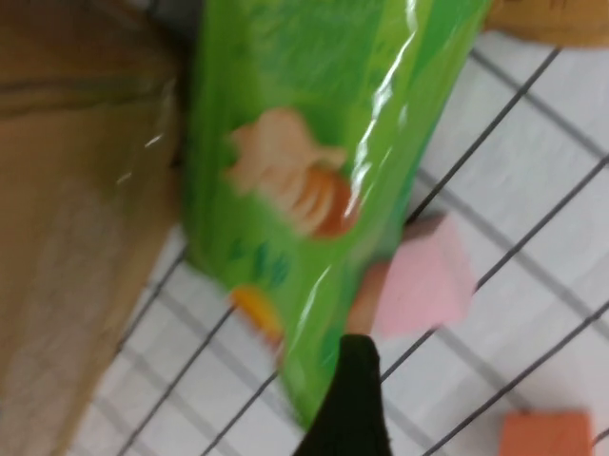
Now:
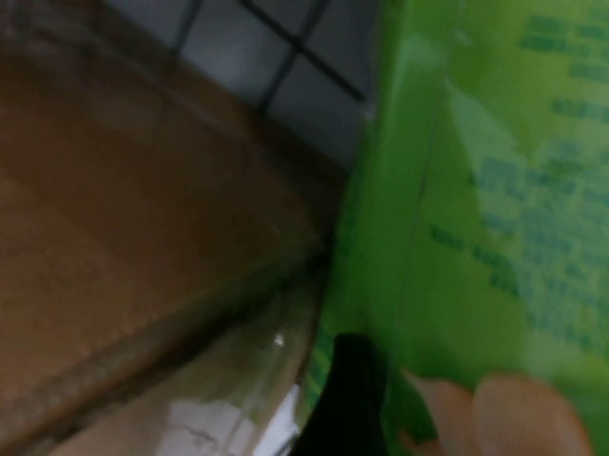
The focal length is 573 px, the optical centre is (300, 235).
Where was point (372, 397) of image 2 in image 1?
on the gripper
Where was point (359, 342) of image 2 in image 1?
on the gripper
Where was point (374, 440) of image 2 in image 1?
on the gripper
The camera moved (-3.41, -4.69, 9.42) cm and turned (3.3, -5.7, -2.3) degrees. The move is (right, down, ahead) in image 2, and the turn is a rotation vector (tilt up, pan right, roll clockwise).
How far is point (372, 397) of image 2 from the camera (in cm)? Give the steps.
Match in image 1: it moves with the camera, so can't triangulate
Depth ~ 8.6 cm
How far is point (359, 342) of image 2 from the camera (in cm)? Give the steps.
Match in image 1: it moves with the camera, so can't triangulate
Depth ~ 10.5 cm
